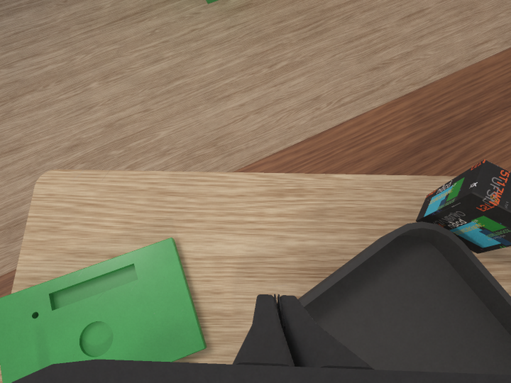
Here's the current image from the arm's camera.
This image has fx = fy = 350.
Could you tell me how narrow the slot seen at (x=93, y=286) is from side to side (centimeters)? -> 1.2 centimetres
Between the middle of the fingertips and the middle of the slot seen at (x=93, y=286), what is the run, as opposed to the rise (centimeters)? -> 12.3 centimetres
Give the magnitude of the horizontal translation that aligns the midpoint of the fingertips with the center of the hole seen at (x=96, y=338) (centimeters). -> 11.7 centimetres
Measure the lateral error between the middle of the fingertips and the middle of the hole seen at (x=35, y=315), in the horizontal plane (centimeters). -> 16.1 centimetres
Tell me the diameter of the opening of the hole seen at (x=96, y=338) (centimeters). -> 2.3 centimetres
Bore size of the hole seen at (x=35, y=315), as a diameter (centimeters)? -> 0.5 centimetres
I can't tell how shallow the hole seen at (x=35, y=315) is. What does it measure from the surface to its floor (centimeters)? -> 0.5 centimetres
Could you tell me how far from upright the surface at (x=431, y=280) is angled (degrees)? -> 90 deg
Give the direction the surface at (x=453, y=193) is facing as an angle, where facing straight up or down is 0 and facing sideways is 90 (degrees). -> 90 deg
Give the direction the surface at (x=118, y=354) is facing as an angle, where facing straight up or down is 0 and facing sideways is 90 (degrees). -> 0 deg
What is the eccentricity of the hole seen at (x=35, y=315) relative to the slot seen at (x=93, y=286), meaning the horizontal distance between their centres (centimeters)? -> 4.3 centimetres
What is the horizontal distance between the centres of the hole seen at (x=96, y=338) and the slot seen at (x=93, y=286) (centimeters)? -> 3.6 centimetres
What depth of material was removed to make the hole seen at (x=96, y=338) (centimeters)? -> 0.4 centimetres
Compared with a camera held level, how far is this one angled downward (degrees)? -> 72 deg
